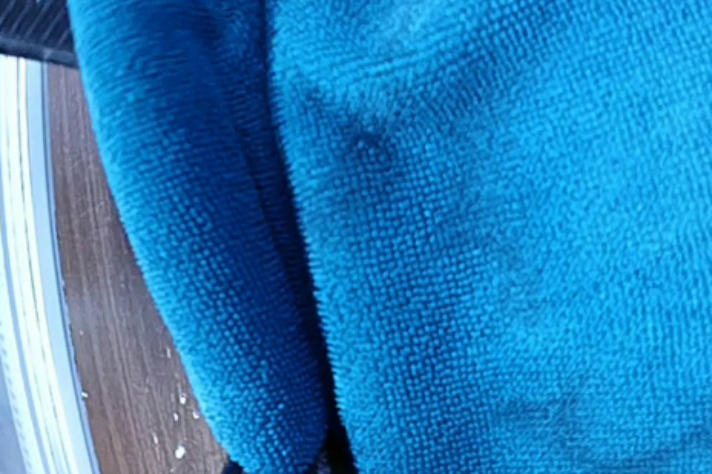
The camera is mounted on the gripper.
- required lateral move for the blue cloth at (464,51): right
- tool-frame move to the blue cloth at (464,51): 0.025 m to the right, 0.075 m up, 0.008 m forward
